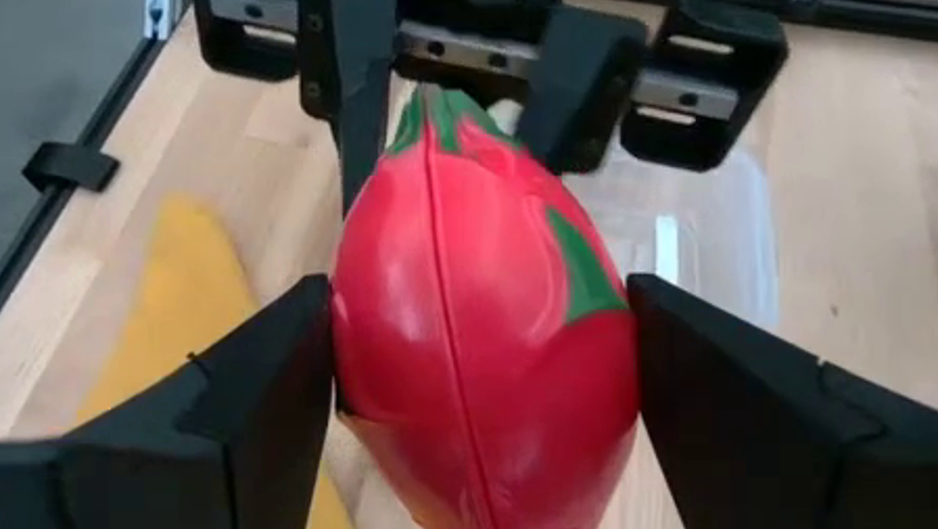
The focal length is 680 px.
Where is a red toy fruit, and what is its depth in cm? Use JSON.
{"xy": [483, 318], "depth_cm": 8.3}
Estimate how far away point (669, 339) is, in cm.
8.8
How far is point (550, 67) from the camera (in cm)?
18.4
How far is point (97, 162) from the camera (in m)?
0.433
